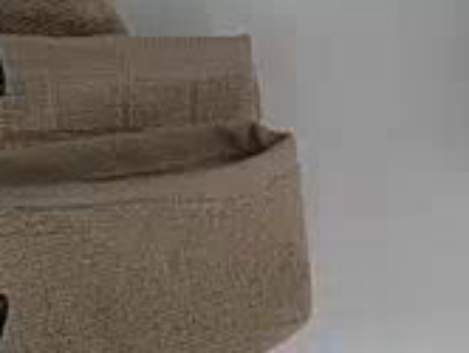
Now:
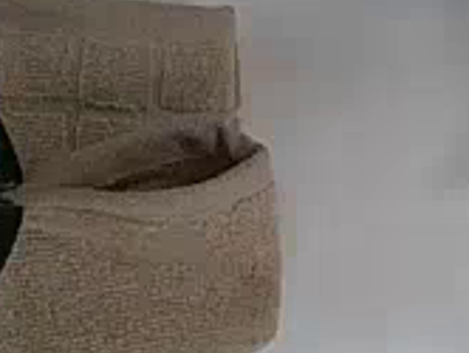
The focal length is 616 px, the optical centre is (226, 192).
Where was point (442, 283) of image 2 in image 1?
[446, 268]
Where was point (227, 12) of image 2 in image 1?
[245, 39]
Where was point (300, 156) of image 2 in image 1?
[316, 164]
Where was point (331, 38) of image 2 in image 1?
[335, 55]
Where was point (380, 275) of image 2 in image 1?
[392, 265]
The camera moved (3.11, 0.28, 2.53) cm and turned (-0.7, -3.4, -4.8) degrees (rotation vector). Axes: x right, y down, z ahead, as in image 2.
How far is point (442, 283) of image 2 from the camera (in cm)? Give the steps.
In image 1: (446, 268)
Lens distortion: small
With the camera's turn undone = (446, 268) rotated by (0.7, 3.4, 4.8) degrees = (481, 282)
Shift in x = 481 - 442 = 39 px
Pixels from centre = 481 - 226 = 255 px
Depth = (focal length × move right - pixels from centre × move ahead) / shift = (616 × 3.11 - 255 × 2.53) / 39 = (1915.76 - 645.15) / 39 = 1270.61 / 39 = 32.6 cm
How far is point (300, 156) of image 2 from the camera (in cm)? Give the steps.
In image 1: (316, 164)
Lens distortion: small
With the camera's turn undone = (316, 164) rotated by (0.7, 3.4, 4.8) degrees = (356, 165)
Shift in x = 356 - 300 = 56 px
Pixels from centre = 356 - 226 = 130 px
Depth = (focal length × move right - pixels from centre × move ahead) / shift = (616 × 3.11 - 130 × 2.53) / 56 = (1915.76 - 328.9) / 56 = 1586.86 / 56 = 28.3 cm
